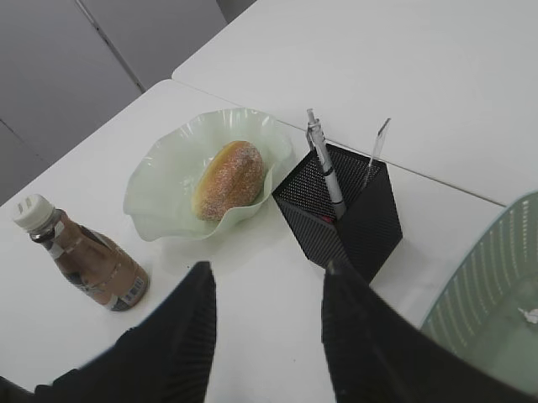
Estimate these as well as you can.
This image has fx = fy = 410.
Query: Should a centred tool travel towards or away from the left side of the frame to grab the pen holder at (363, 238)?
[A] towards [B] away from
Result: B
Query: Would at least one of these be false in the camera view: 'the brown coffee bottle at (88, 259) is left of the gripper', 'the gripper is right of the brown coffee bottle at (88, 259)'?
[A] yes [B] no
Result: B
